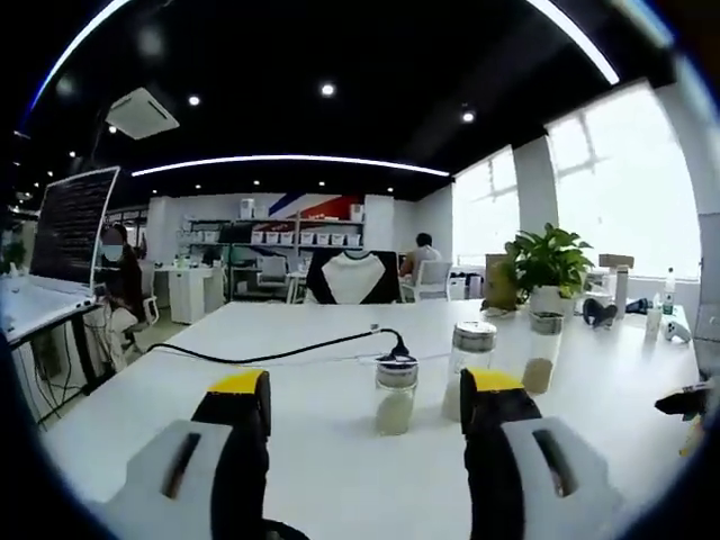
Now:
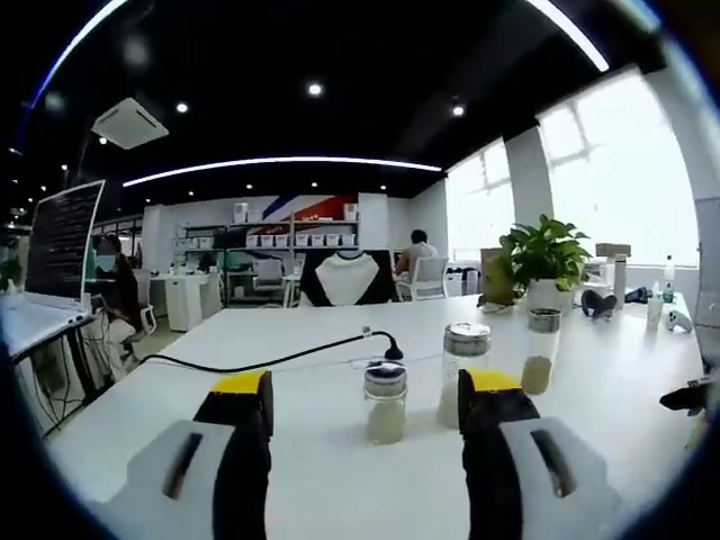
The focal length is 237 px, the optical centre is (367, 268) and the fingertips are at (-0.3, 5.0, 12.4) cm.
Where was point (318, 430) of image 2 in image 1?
[326, 421]
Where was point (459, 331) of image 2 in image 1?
[467, 328]
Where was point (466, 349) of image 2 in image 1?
[474, 345]
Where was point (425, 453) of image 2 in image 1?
[430, 446]
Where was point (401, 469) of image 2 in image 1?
[407, 460]
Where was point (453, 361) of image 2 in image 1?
[461, 357]
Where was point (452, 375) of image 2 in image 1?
[458, 372]
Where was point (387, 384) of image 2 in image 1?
[399, 375]
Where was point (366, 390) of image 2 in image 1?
[377, 381]
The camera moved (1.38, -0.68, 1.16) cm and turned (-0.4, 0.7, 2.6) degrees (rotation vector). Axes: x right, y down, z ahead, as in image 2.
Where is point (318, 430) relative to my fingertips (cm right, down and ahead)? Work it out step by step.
Same point in image 1: (326, 421)
Lens distortion: too large to triangulate
Depth ≈ 23.0 cm
Right of the camera ≈ -5.8 cm
Down from the camera ≈ 19.3 cm
Offset = (right, down, depth) - fingertips = (-5.8, 19.3, 23.0) - (-0.3, 5.0, 12.4) = (-5.5, 14.3, 10.6) cm
Would closing now pinch that exact spot? no
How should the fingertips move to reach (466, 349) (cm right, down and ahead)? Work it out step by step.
Same point in image 1: (474, 345)
Lens distortion: noticeable, but triangulation still works here
Without the rotation = (474, 345) rotated by (0.4, -0.7, -2.6) degrees = (474, 338)
Shift in y = 338 - 349 = -11 px
Pixels from centre = 338 - 268 = 70 px
Depth = (focal length * move down - pixels from centre * move ahead) / shift = (237 * (-0.68) - 70 * 1.16) / (-11) = (-161.16 - 81.2) / (-11) = -242.36 / (-11) = 22.0 cm
Right of the camera ≈ 10.2 cm
Down from the camera ≈ 8.4 cm
Offset = (right, down, depth) - fingertips = (10.2, 8.4, 22.0) - (-0.3, 5.0, 12.4) = (10.5, 3.4, 9.6) cm
Would closing now pinch that exact spot? no
